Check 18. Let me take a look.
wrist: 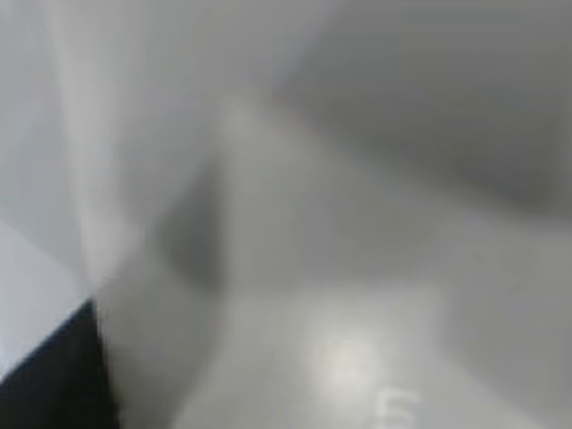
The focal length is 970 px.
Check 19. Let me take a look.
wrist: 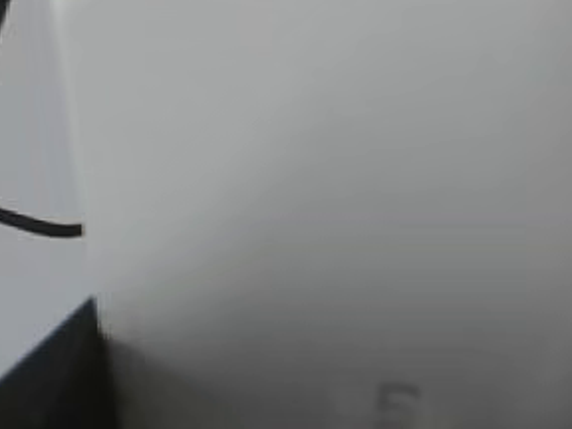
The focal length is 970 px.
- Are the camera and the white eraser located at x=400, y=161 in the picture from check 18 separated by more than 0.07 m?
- yes
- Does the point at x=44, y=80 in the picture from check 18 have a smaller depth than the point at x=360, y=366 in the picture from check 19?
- no
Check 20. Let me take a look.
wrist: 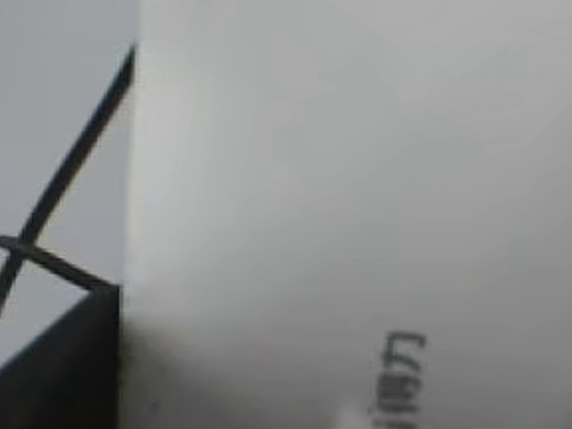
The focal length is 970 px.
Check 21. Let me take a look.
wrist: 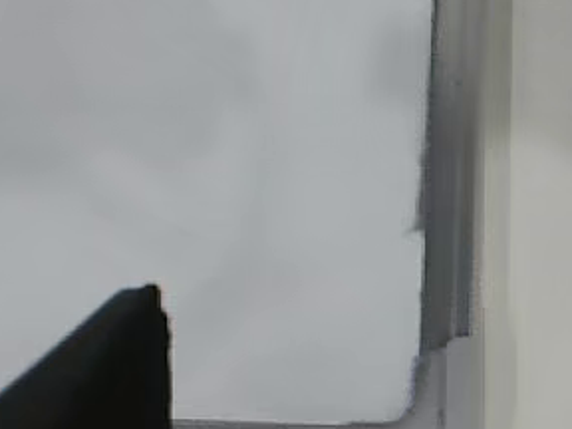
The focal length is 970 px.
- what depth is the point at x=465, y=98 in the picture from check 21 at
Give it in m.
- 0.350 m
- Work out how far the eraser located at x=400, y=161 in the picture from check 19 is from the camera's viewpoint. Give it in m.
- 0.094 m
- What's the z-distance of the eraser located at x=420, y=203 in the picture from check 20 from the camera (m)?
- 0.101 m
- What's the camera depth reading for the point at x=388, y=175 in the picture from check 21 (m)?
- 0.343 m
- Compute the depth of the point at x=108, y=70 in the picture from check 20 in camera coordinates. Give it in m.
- 0.148 m
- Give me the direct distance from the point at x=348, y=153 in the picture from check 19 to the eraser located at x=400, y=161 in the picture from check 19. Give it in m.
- 0.005 m
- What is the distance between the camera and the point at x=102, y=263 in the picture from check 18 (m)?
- 0.105 m
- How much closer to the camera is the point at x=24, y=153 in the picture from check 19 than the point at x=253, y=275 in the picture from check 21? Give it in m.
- 0.169 m
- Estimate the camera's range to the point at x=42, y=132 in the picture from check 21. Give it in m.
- 0.369 m
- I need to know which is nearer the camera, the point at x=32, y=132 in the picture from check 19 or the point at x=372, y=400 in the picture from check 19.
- the point at x=372, y=400 in the picture from check 19
